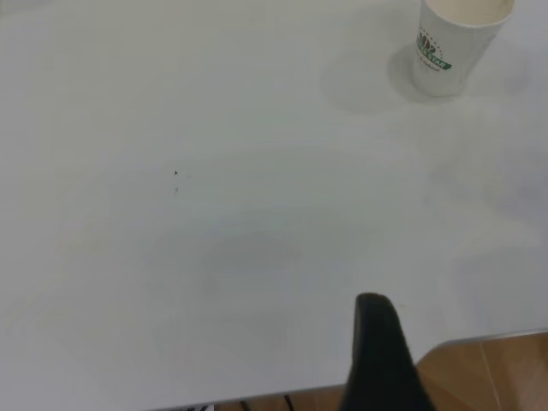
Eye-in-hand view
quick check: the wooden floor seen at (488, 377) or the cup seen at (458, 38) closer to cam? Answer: cup
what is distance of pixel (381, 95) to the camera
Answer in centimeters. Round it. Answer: 59
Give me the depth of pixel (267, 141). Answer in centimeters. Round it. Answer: 56
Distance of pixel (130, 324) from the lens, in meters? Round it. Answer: 0.48
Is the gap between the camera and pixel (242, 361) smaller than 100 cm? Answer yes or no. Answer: Yes.
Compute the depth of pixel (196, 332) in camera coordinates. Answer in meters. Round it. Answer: 0.47
